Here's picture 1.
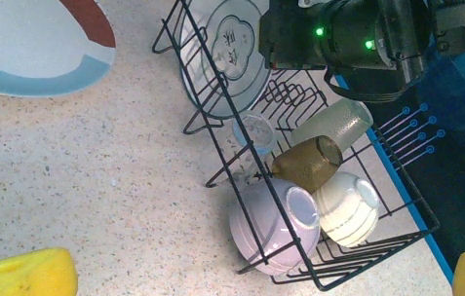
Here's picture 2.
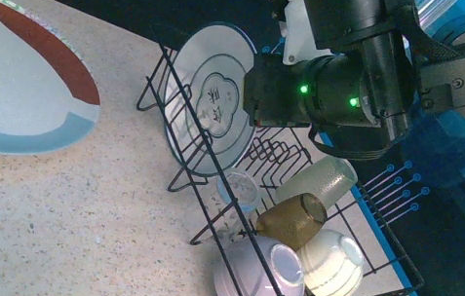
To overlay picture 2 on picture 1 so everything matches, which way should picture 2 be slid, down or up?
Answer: up
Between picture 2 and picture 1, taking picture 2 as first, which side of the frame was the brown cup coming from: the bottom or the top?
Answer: the bottom
